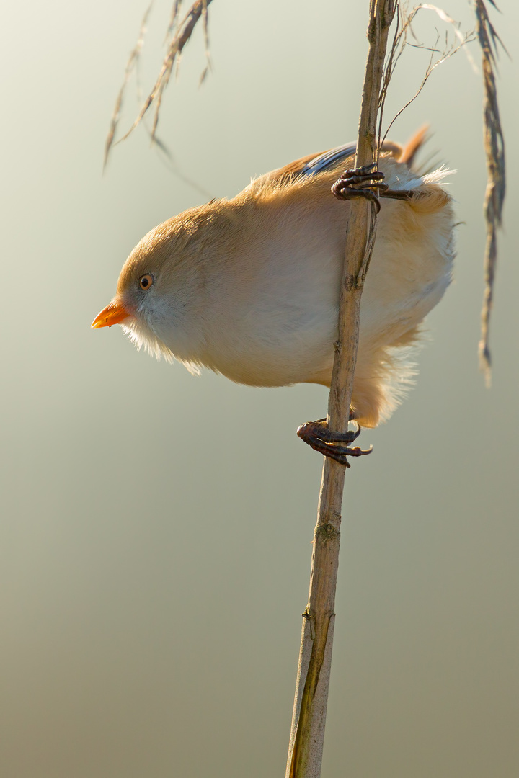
Input: Measure the width of the bird from the image. No need to be exact. Use a full sentence.
Output: A gripper closing on the bird needs an opening of about 55 millimeters.
Input: What's the camera depth reading for the bird? No need to be exact. Use a full sentence.
Output: In this image, the depth of the bird is roughly 191 millimeters.
